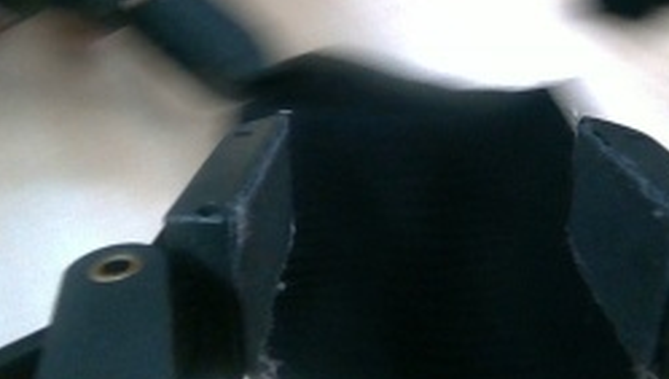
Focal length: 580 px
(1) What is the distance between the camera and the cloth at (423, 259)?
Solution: 0.168 m
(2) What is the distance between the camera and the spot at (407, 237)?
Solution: 0.171 m
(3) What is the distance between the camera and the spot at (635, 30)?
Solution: 0.196 m
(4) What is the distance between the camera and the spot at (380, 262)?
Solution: 0.170 m
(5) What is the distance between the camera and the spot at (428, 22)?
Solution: 0.211 m
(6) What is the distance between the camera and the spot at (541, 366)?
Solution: 0.146 m
